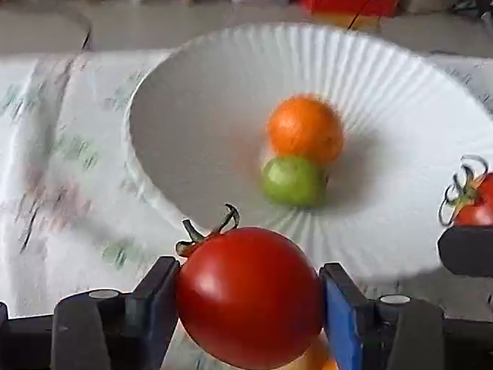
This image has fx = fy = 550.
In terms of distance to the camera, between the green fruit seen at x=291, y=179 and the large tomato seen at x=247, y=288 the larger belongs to the green fruit.
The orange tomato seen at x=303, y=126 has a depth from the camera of 29 cm.
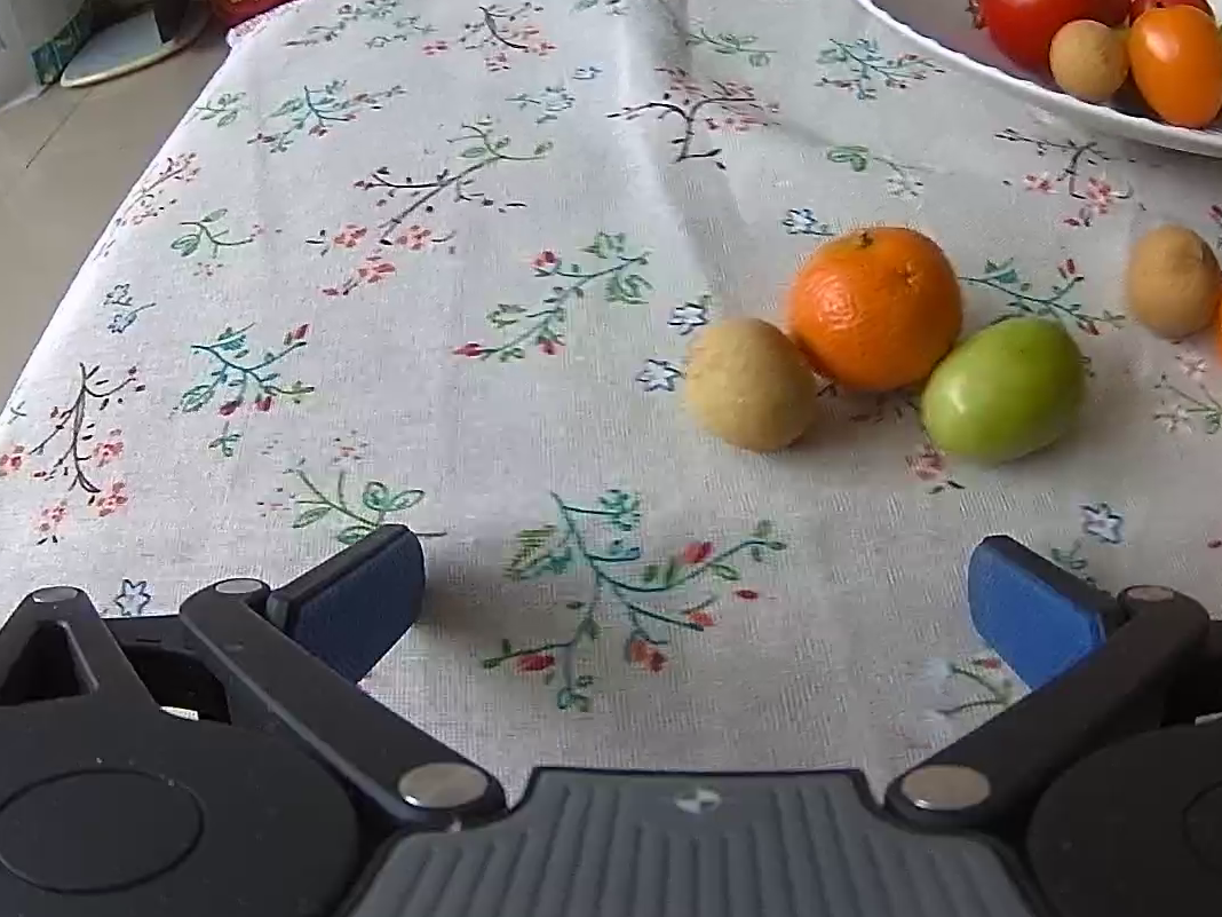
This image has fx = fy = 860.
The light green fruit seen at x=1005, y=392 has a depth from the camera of 16 cm.
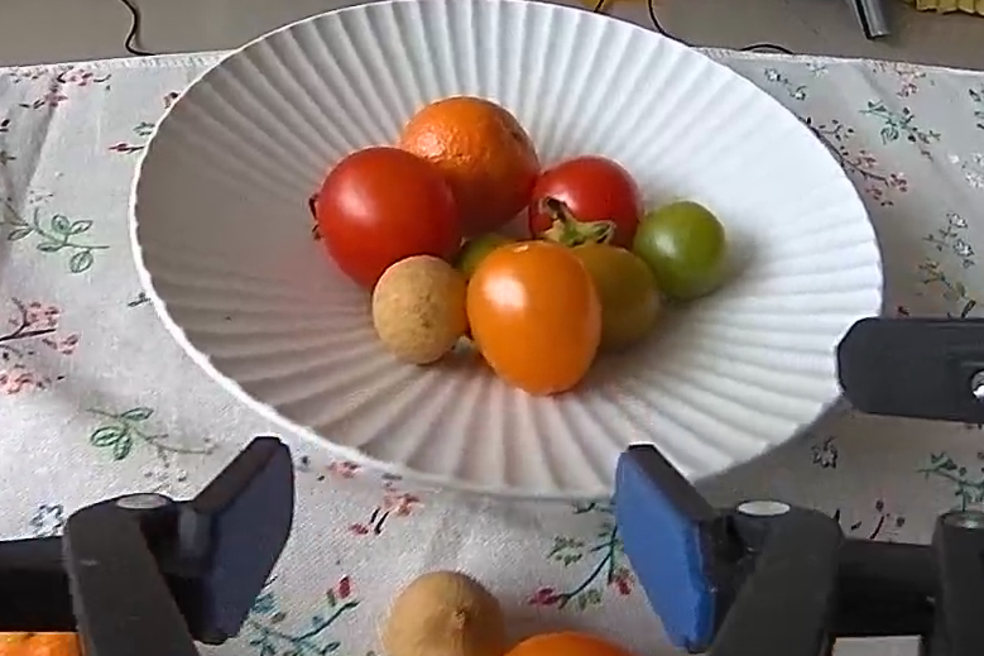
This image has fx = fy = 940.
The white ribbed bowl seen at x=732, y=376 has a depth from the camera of 23 cm.
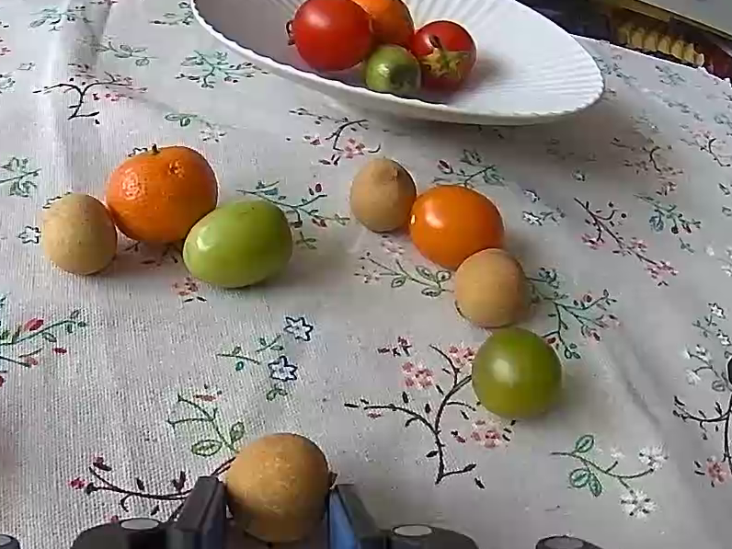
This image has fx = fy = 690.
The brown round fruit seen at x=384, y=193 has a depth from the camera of 24 cm.
